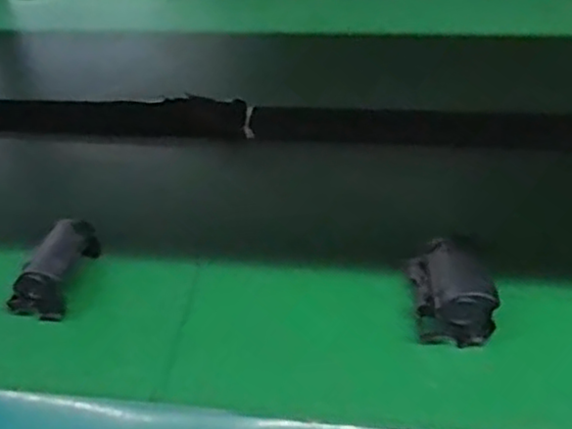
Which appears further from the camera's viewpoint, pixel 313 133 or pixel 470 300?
pixel 313 133

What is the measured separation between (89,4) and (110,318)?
22.49 inches

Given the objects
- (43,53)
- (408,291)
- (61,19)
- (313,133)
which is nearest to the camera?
(408,291)

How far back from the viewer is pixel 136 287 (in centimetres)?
51.7

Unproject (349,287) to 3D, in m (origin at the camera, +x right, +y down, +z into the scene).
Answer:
(0.045, 0.052, 0.502)

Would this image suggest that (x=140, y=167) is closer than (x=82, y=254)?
No

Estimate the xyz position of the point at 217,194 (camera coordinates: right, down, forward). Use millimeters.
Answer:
(-66, -20, 684)

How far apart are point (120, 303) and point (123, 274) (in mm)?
24

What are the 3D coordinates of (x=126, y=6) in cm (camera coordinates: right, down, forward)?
(-21.1, -27.6, 92.8)

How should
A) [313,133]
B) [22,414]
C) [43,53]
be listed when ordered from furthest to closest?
[43,53]
[313,133]
[22,414]

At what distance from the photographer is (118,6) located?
3.048 ft

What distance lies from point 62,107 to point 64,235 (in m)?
0.239

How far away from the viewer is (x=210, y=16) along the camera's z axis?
2.973 ft

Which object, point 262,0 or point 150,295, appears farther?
point 262,0

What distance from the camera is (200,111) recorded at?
668 mm

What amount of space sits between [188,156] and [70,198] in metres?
0.127

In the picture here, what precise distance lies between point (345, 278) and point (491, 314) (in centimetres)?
10.2

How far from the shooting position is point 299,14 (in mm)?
879

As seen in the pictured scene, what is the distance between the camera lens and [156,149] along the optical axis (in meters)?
0.668

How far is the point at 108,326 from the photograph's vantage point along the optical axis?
0.504 meters

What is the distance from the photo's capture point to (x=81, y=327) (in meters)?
0.505

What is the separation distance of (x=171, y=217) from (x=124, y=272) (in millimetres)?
174

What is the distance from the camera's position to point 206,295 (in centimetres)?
50.3
